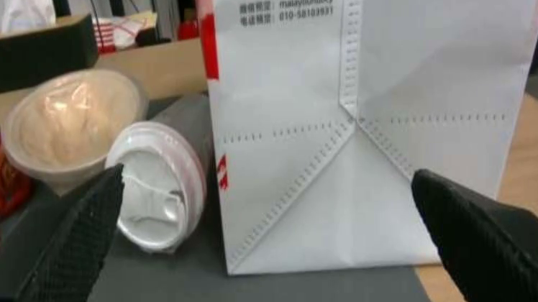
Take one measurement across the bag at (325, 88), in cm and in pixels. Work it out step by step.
True size ~ 19.5 cm
Edge pixels: (208, 88), (524, 88)
Size in pixels = 524 - 208 = 316 px
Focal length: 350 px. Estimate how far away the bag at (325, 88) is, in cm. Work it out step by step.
Depth = focal length * true size / size in pixels = 350 * 19.5 / 316 = 21.6 cm
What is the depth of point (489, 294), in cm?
8.5
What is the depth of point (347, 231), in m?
0.27
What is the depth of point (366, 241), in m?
0.27
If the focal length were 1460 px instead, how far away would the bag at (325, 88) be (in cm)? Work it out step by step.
Depth = focal length * true size / size in pixels = 1460 * 19.5 / 316 = 90.1 cm
